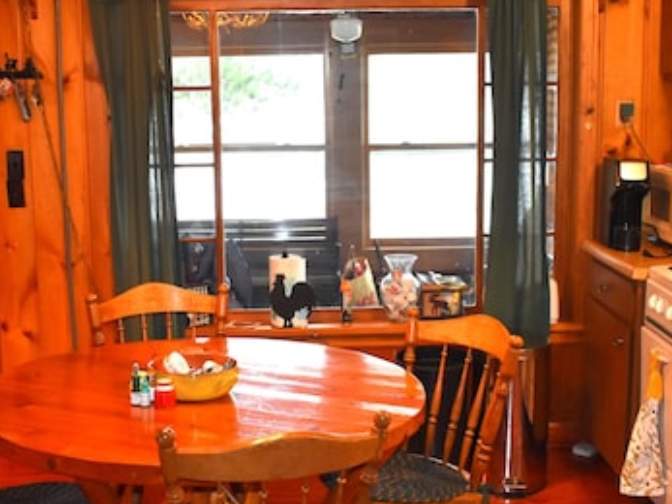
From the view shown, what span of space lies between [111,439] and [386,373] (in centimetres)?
89

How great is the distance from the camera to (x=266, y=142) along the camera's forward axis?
5165 mm

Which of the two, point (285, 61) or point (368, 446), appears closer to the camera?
point (368, 446)

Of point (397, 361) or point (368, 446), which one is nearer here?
point (368, 446)

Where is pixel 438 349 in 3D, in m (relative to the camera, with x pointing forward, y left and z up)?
(4.35, -0.40, -0.38)

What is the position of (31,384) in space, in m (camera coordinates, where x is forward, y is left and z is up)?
(3.04, 0.84, -0.37)

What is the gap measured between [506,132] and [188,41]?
136 cm

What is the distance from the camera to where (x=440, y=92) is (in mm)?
5151

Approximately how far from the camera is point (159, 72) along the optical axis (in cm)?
430

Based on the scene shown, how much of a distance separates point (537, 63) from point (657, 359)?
136 cm

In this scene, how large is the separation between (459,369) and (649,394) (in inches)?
31.4

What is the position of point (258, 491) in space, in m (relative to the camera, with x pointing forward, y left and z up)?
(3.32, 0.23, -0.72)

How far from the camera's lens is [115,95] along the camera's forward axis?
4.34 metres

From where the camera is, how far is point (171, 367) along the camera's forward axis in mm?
2913

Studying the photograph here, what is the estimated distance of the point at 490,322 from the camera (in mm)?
3323

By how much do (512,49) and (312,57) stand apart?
41.2 inches

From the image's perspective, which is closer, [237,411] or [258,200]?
[237,411]

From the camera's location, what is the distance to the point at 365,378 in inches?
122

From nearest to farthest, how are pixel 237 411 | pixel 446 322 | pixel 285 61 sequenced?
pixel 237 411
pixel 446 322
pixel 285 61

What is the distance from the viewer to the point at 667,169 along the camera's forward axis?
4.25 metres

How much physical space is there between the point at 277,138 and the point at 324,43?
0.50 m

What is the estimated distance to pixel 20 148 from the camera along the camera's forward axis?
4493 millimetres

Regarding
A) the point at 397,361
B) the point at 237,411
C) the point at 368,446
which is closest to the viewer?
the point at 368,446
